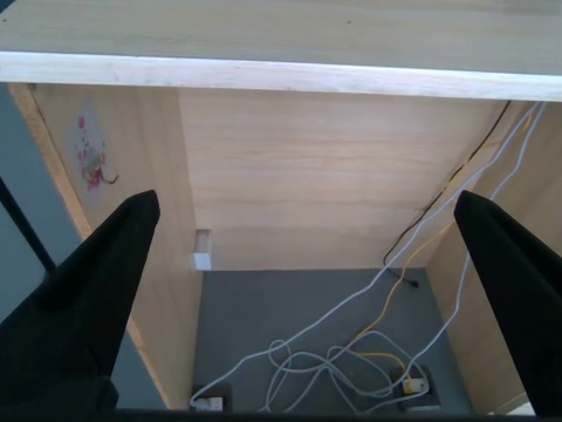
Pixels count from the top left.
Less than 0.7 m between the lens and the point at (305, 344)?
Nope

am i right that the point at (417, 243) is further from camera than the point at (312, 397)
Yep

Depth of the point at (347, 198) from the viewer? Tell me briefly.
The camera is separated from the point at (347, 198) by 1.03 m.

What's the distance from my viewpoint to the point at (272, 402)? Tell me briefly.
Looking through the camera, the point at (272, 402) is about 1.01 m away.

Estimate the camera's range to the point at (190, 197). Tell me briefly.
Along the camera's viewing axis, the point at (190, 197) is 0.95 m out.

